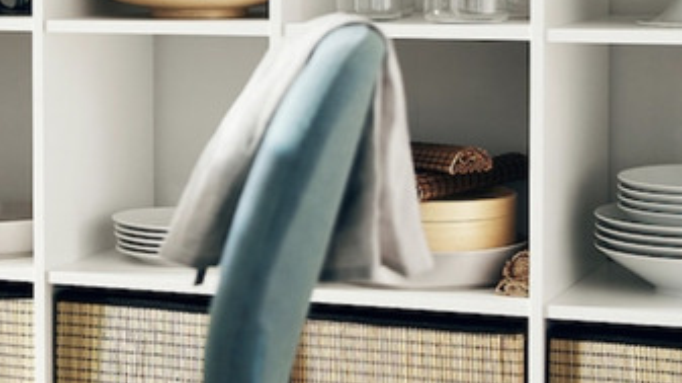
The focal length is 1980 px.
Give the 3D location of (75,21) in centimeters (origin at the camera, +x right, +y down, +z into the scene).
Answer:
(-39, -25, 293)

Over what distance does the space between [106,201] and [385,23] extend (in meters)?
0.63

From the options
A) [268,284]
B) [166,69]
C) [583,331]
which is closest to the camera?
[268,284]

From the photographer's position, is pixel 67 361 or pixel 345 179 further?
pixel 67 361

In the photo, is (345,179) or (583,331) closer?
(345,179)

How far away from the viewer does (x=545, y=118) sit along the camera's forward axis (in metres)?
2.71

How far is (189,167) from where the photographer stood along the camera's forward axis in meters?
3.34

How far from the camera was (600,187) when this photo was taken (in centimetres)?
305

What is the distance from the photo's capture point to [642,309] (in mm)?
2723

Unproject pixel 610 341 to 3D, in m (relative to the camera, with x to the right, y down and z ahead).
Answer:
(0.36, 0.20, 2.73)

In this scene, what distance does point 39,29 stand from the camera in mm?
2947

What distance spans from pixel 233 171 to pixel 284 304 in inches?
6.5

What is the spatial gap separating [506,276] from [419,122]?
0.47 metres

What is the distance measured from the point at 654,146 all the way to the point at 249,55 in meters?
0.68

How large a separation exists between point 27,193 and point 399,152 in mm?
1948

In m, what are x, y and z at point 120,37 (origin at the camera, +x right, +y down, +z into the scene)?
(-0.36, -0.25, 3.22)

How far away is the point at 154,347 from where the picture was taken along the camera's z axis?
9.64 feet

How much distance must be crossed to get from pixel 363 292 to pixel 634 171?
1.42 feet

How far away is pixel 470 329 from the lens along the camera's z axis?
9.15 ft

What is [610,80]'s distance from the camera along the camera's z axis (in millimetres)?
3101

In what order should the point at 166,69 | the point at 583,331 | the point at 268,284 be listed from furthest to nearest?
1. the point at 166,69
2. the point at 583,331
3. the point at 268,284

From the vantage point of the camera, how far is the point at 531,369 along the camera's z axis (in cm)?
276

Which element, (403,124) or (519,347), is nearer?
(403,124)
